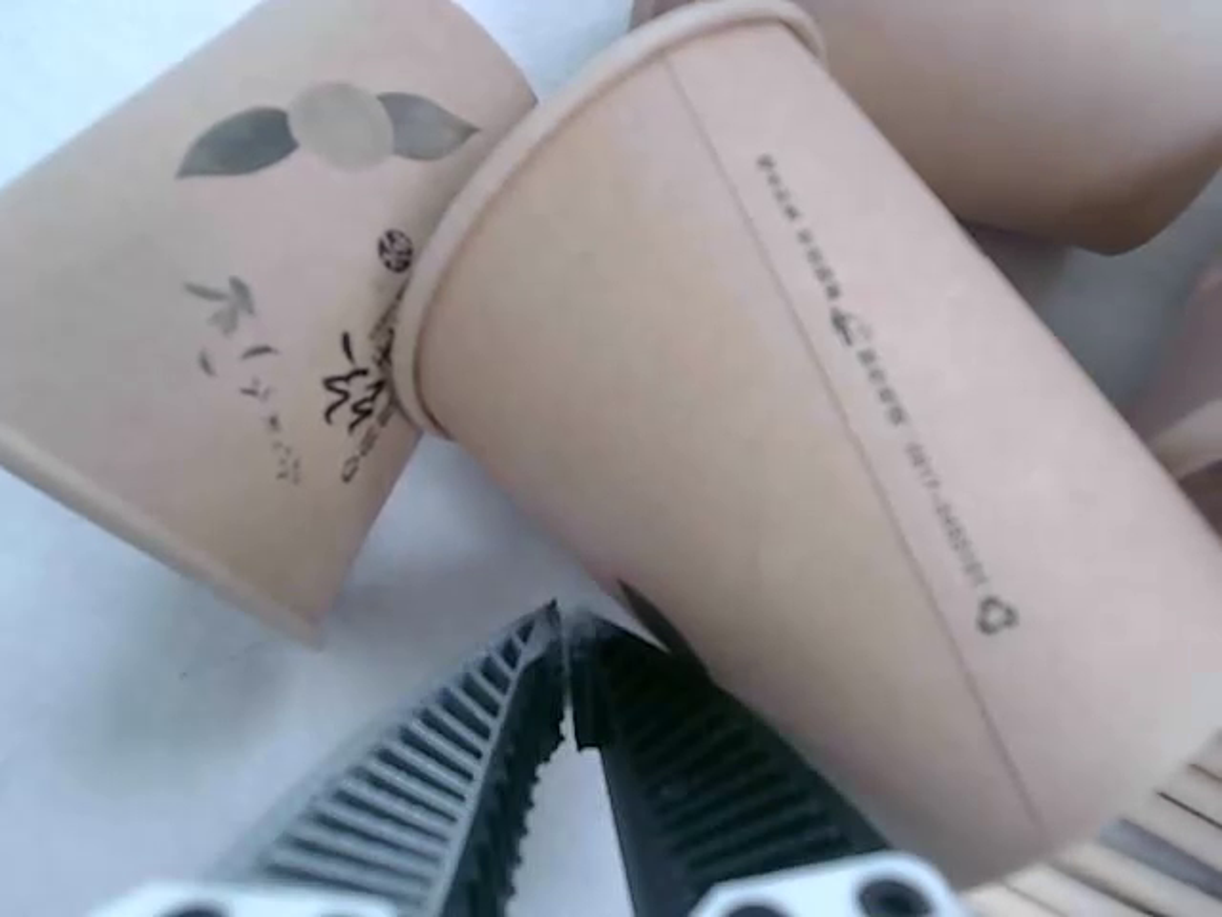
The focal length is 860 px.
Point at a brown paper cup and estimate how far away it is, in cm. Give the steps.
Pixel: (701, 323)
Edges: (648, 601), (1025, 304)
Span in pixels = sqrt((1025 - 648)^2 + (601 - 304)^2) = 480 px
Real span: about 5.9 cm
Distance = focal length * real span / span in pixels = 860 * 5.9 / 480 = 10.6 cm
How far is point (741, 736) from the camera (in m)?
0.101
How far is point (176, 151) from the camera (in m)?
0.105
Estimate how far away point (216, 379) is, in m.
0.104
